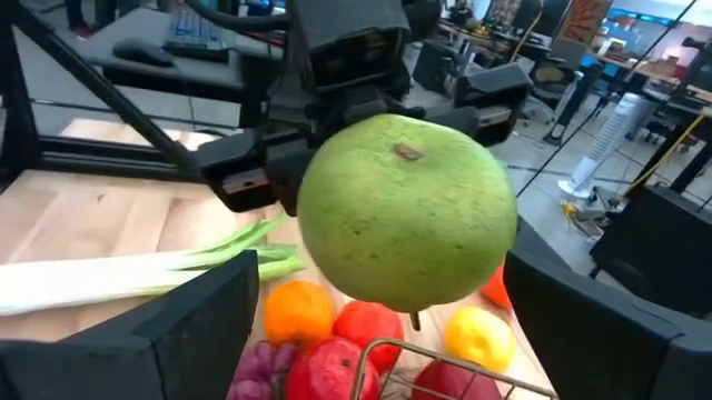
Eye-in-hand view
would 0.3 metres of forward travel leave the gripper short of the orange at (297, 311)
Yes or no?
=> No
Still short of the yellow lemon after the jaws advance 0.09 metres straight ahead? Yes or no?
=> Yes
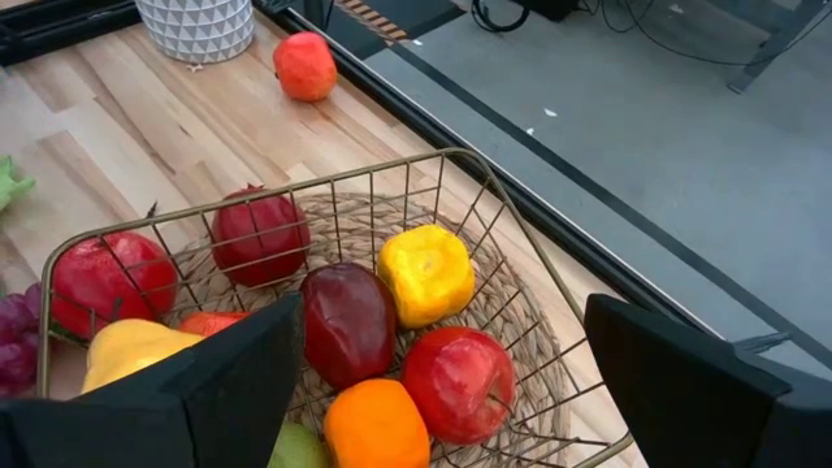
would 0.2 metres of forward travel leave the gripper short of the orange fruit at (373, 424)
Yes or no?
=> No
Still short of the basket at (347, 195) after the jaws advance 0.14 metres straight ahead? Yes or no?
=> Yes
